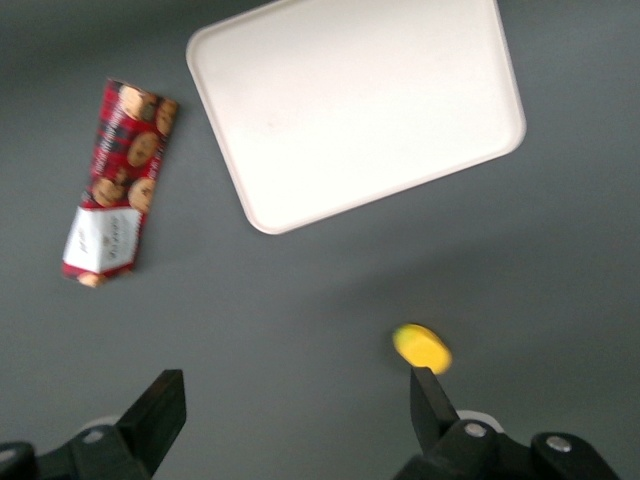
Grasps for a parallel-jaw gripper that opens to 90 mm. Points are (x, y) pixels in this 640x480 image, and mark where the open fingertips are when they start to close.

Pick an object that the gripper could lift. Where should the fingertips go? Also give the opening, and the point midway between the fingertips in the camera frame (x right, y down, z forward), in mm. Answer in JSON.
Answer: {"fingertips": [[415, 359], [431, 318]], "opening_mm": 66, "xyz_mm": [143, 133, 552]}

